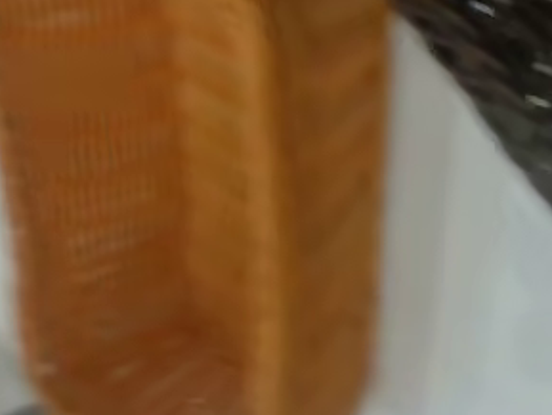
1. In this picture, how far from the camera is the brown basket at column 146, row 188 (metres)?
0.531 m
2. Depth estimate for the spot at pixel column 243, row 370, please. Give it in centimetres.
55.9 cm
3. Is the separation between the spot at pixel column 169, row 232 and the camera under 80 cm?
yes
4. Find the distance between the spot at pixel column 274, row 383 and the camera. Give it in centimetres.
38.8 cm
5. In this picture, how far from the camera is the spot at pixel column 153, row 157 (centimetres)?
52.4 cm
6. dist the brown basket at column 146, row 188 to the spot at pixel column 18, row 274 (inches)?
2.7 in
